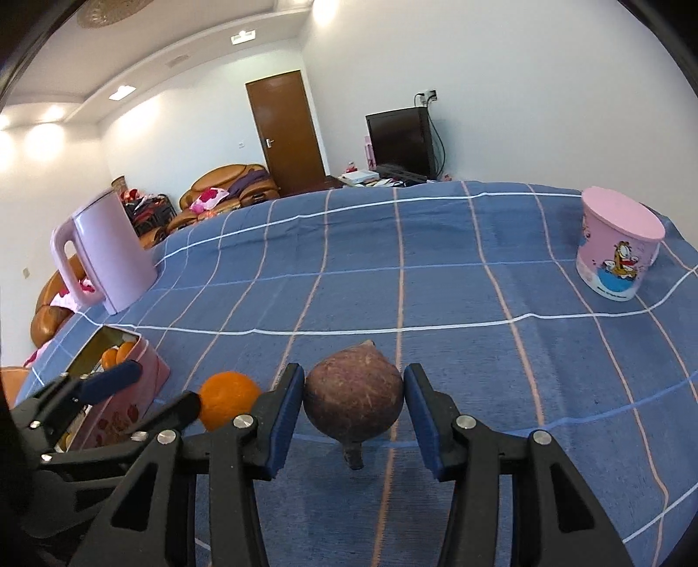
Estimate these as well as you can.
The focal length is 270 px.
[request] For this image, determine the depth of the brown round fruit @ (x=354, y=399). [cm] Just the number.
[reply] 9.8
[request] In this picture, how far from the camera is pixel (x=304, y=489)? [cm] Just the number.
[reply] 11.9
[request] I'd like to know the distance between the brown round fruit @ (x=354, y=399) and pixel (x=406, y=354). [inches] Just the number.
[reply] 3.7
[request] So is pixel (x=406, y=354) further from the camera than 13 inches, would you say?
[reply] Nope
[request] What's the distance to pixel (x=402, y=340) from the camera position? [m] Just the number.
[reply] 0.195
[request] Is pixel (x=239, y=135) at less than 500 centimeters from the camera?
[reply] Yep
